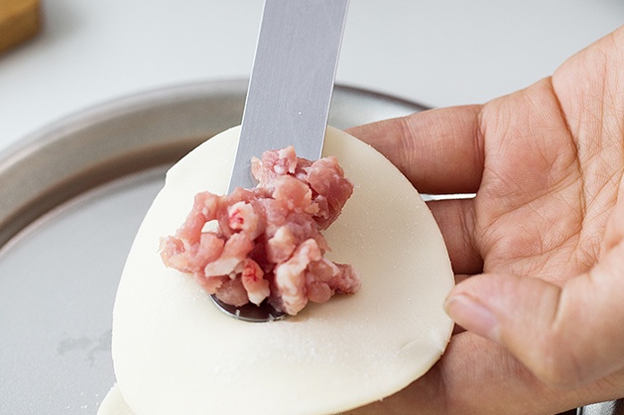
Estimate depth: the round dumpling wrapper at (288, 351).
37 cm
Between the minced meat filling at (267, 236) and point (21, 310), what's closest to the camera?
the minced meat filling at (267, 236)
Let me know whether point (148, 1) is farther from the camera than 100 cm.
no
